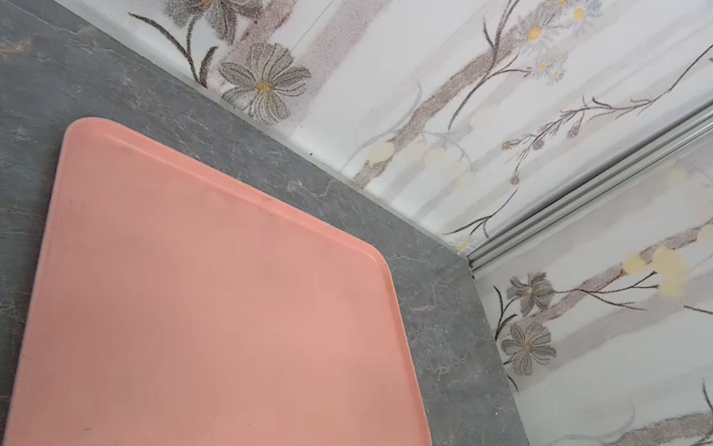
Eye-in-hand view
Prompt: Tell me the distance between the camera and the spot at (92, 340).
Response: about 11.1 inches

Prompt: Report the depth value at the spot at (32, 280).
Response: about 11.0 inches

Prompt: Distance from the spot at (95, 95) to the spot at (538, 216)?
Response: about 30.8 inches

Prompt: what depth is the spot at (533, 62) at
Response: about 24.4 inches

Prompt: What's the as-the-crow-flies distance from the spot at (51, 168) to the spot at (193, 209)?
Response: about 4.0 inches

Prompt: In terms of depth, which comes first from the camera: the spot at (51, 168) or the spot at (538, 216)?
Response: the spot at (51, 168)

